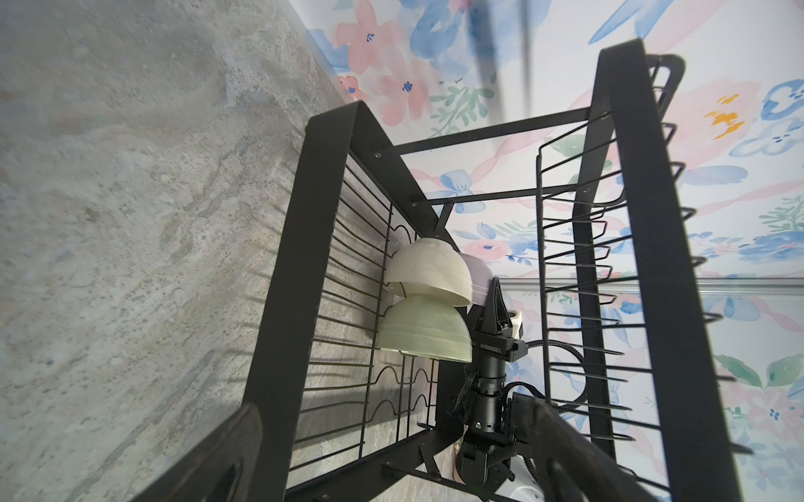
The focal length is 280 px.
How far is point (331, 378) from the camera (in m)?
0.28
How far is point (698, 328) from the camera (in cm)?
10.5
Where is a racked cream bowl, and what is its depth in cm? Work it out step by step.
Location: (429, 272)
Endpoints: (390, 262), (471, 277)
Apparent span = √((471 - 390)² + (277 - 262)²) = 82 px
Real span ≈ 9.5 cm
Depth = focal length · real span / apparent span = 280 · 9.5 / 82 = 32.4 cm
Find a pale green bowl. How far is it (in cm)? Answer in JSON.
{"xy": [423, 331], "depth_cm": 28.6}
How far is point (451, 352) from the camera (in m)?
0.28
